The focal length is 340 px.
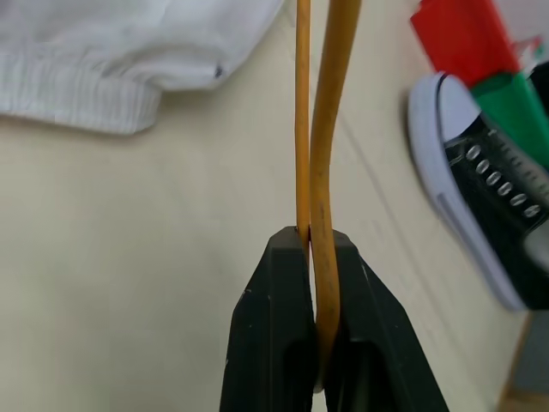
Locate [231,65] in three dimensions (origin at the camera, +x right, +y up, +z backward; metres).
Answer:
(-0.024, 0.082, -0.195)

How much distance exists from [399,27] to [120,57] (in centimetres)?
31.9

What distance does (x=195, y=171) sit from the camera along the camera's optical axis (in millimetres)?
179

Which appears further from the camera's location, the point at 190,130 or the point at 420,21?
the point at 420,21

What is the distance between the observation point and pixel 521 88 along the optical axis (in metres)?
0.35

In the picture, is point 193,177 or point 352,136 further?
point 352,136

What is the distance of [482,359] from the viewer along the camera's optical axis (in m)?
0.33

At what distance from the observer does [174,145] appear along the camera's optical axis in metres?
0.17

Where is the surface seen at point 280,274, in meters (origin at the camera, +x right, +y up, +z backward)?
(0.002, -0.014, -0.069)

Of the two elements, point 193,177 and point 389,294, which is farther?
point 193,177

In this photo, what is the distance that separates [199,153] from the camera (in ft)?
0.60

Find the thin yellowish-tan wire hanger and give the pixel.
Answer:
(325,130)

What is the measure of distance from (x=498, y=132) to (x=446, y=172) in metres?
0.07

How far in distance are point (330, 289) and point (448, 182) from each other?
0.29 m

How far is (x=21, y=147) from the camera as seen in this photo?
0.13m

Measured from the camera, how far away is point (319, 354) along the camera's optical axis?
0.07 meters

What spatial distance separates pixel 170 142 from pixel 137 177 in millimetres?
25

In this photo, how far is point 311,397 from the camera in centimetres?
6.2
